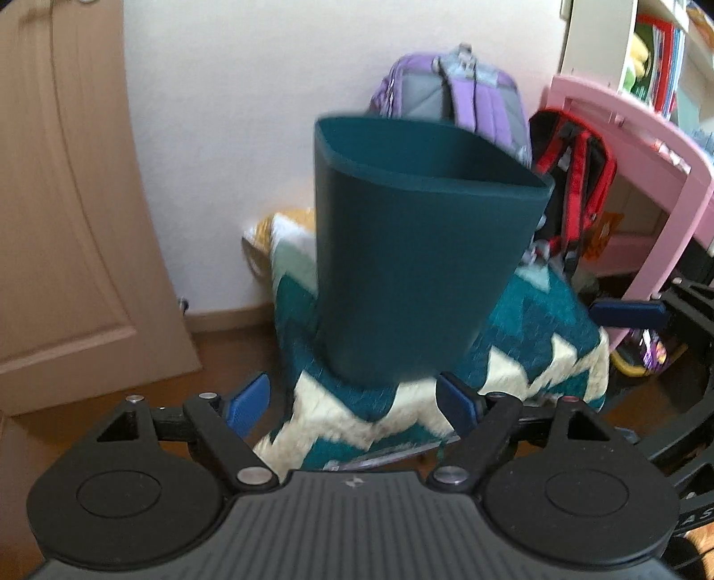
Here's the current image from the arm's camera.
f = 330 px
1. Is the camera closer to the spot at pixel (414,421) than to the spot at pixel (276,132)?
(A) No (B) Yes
(B)
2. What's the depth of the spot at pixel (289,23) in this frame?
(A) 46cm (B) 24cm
(A)
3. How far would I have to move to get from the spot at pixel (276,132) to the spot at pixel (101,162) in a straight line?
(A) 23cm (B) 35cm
(B)
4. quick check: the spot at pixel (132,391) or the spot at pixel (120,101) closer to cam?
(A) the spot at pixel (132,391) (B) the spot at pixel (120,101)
(B)
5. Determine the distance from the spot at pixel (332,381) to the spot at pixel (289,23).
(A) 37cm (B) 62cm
(B)
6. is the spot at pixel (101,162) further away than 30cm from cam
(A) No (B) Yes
(B)
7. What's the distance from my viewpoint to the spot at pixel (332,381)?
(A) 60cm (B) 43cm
(B)
